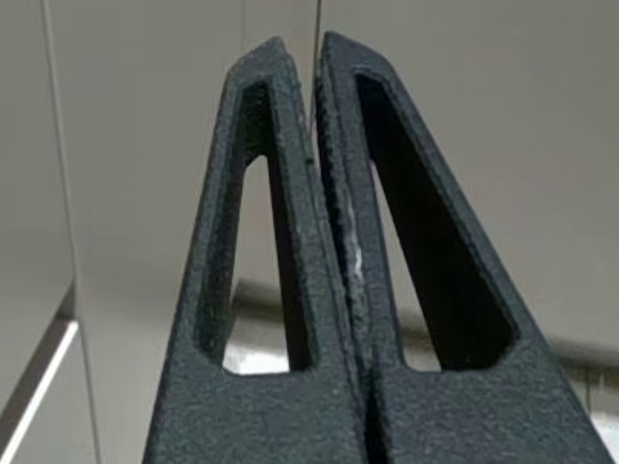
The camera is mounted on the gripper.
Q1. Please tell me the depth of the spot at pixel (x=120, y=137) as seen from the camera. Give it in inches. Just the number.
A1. 21.7

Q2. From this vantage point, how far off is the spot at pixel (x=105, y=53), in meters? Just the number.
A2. 0.502

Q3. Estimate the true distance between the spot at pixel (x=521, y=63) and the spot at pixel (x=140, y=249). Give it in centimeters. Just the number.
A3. 36.3

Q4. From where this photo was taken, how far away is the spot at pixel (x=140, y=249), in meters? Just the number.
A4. 0.628

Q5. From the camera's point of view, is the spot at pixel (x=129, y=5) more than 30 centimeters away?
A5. Yes.

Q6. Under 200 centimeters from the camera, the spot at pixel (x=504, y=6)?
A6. Yes.

